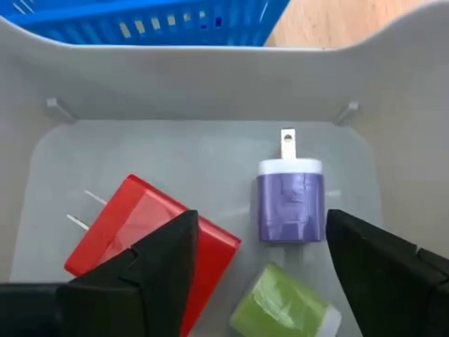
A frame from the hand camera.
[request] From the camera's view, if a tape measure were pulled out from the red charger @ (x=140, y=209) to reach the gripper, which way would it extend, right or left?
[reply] right
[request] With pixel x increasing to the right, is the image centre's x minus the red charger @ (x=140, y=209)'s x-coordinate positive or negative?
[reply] positive
